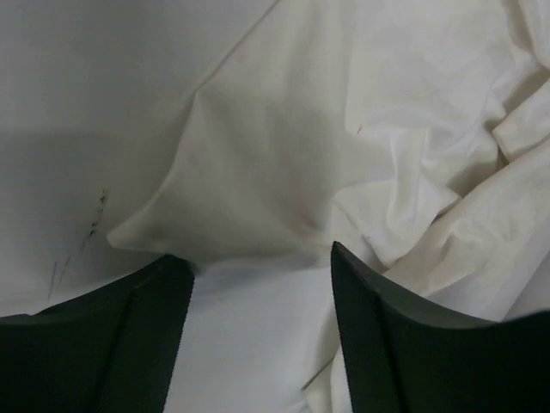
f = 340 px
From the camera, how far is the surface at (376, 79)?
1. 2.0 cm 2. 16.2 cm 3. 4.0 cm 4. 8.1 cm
2. 16.2 cm
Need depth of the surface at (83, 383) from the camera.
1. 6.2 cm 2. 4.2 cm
1. 6.2 cm
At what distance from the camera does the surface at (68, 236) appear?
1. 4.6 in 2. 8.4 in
1. 4.6 in
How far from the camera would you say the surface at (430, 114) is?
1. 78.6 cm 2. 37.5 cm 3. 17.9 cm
3. 17.9 cm
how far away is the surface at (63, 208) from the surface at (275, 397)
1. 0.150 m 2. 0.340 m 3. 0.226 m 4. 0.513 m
3. 0.226 m
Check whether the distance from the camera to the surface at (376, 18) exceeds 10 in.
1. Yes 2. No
2. No
